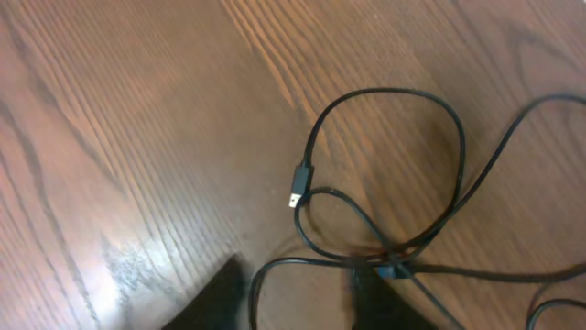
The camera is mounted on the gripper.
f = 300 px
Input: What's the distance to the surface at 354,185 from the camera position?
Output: I'd estimate 29.0 cm.
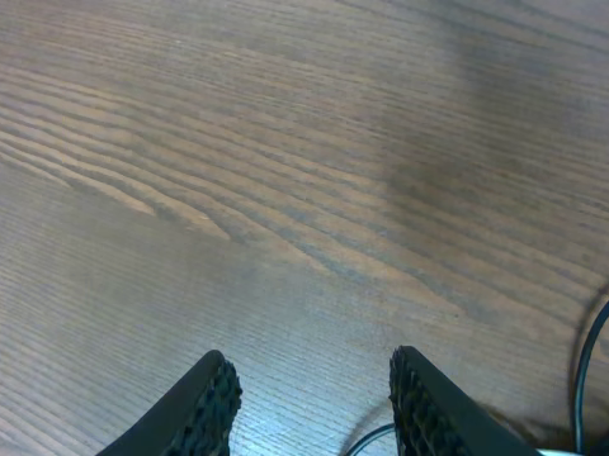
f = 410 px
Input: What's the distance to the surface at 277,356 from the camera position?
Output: I'd estimate 26.8 cm.
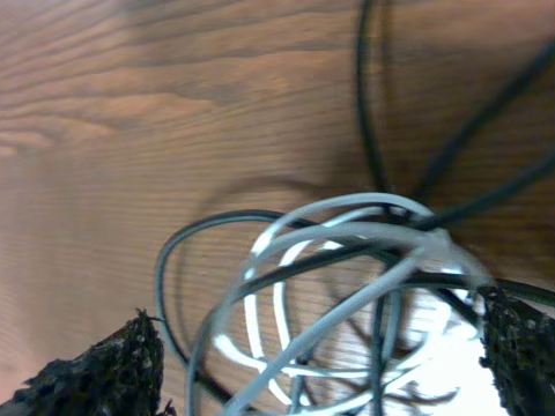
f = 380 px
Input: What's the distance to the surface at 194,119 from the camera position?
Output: I'd estimate 19.7 cm.
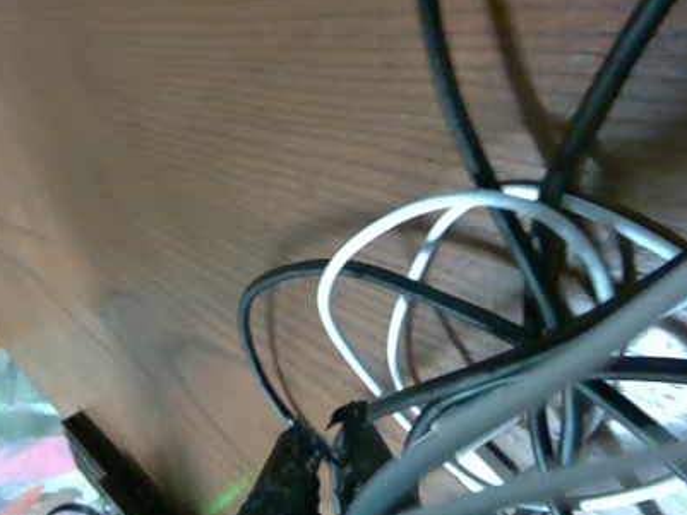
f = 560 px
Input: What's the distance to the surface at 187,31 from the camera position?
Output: I'd estimate 19.2 cm.
